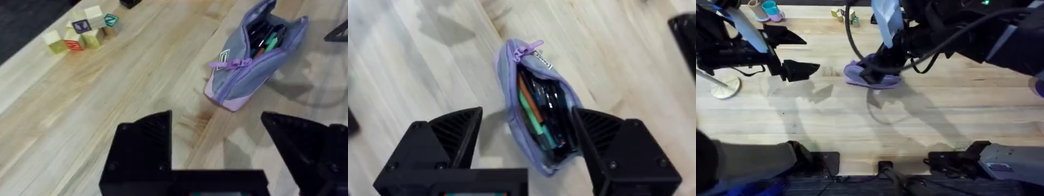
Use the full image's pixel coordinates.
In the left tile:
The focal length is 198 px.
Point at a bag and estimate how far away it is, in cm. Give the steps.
Position in the image: (238, 76)
Opposite edges: (229, 37), (275, 70)
Apparent size = sqrt((275 - 229)^2 + (70 - 37)^2) = 57 px
True size: about 9.6 cm
Depth = focal length * true size / apparent size = 198 * 9.6 / 57 = 33.3 cm
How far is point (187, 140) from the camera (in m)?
0.338
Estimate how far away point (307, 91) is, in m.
0.383
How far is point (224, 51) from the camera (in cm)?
35.3
